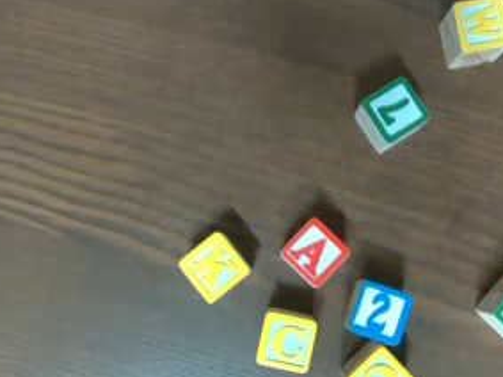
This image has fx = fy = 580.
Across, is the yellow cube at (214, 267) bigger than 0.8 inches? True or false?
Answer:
true
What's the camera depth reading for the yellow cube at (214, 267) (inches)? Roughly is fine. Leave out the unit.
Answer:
13
